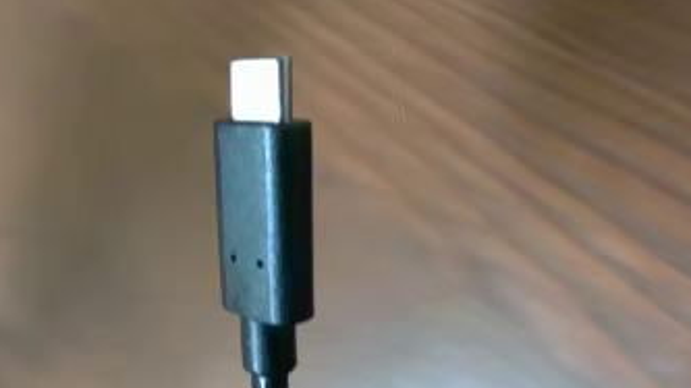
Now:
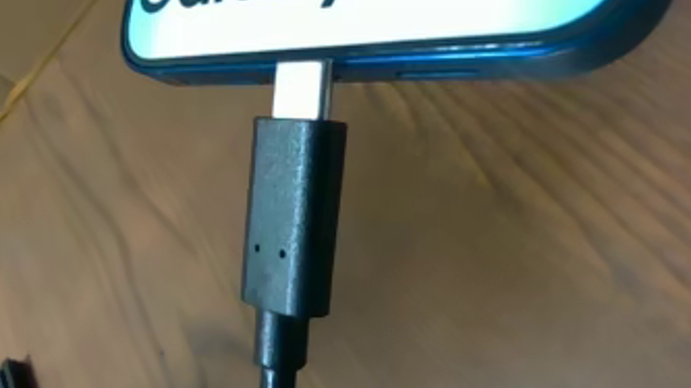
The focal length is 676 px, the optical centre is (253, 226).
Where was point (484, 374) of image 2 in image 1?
[210, 316]
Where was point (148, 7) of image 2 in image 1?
moved
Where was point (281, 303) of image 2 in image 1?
moved
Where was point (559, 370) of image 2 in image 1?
hidden
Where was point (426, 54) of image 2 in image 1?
moved
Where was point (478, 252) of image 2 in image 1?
[193, 178]
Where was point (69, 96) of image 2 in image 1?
out of view
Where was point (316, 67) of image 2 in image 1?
moved
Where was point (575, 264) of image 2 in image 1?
hidden
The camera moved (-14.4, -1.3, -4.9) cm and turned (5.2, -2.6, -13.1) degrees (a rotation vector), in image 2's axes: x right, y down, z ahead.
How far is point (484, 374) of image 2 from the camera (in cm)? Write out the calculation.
In image 1: (210, 316)
Lens distortion: small
With the camera's turn undone = (210, 316) rotated by (-5.2, 2.6, 13.1) degrees = (213, 370)
Disparity in x = 213 - 484 = -271 px
Pixels from centre = 213 - 253 = -40 px
Depth = (focal length * move right - pixels from centre * move ahead) / disparity = (676 * (-14.4) - (-40) * (-4.9)) / (-271) = (-9734.4 - 196) / (-271) = -9930.4 / (-271) = 36.6 cm
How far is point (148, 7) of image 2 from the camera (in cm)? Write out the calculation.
In image 1: it moved, so can't triangulate
Depth by eye ~ 10.6 cm
